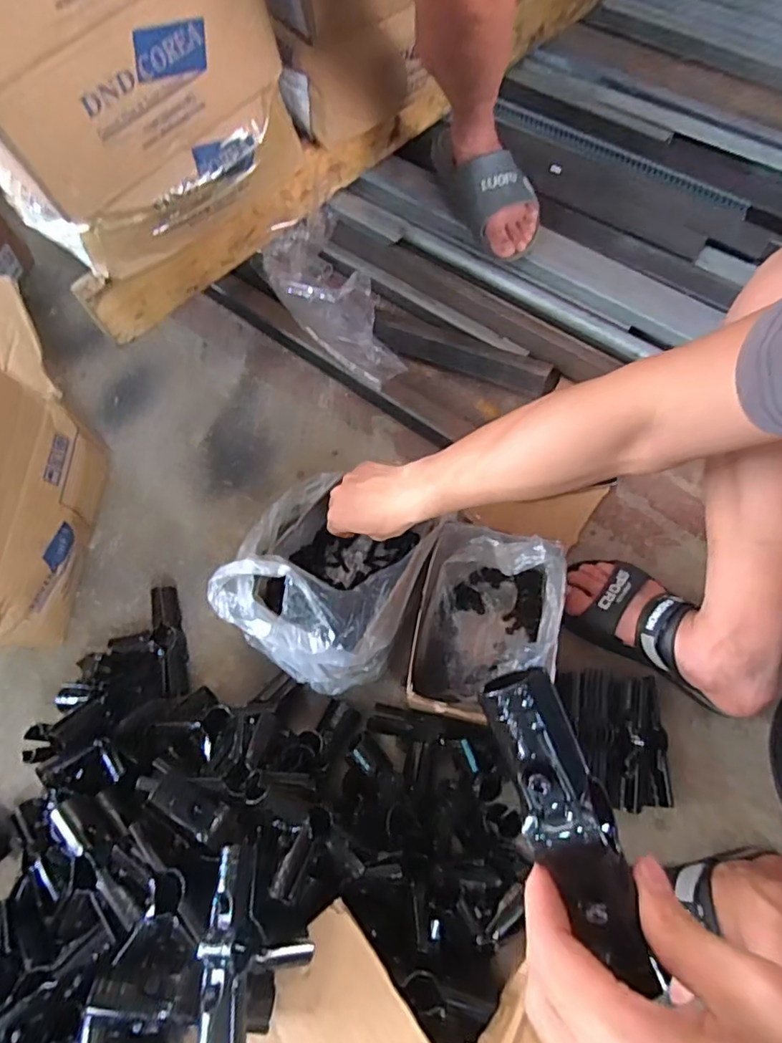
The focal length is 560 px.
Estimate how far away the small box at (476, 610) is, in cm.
62.6
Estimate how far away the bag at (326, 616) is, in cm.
64.3
